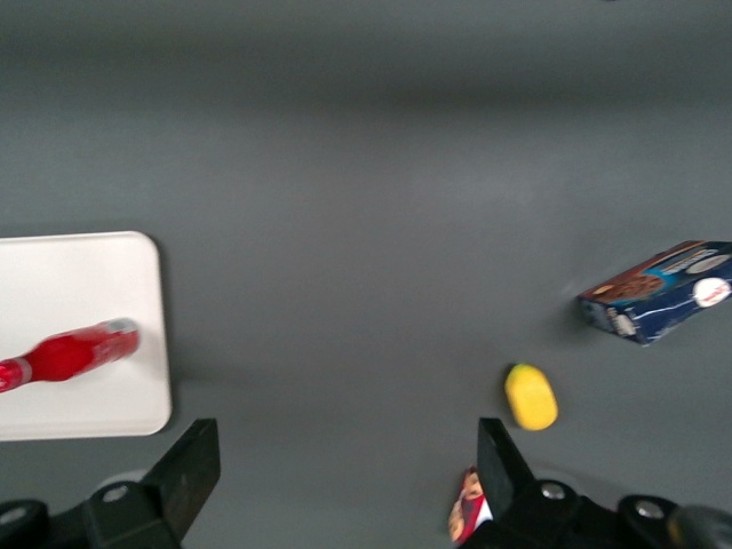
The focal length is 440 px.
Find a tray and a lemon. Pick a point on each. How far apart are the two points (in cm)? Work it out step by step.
Tray: pixel (81, 287), depth ≈ 57.7 cm
Lemon: pixel (532, 397), depth ≈ 52.6 cm
Difference in the image plane ≈ 59.0 cm
Depth difference = 57.7 - 52.6 = 5.1 cm
Straight-line distance = sqrt(difference in the image plane^2 + depth difference^2) = sqrt(59.0^2 + 5.1^2) = 59.2 cm
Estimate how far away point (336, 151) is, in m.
0.56
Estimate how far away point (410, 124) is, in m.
0.56
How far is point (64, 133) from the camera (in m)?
0.57
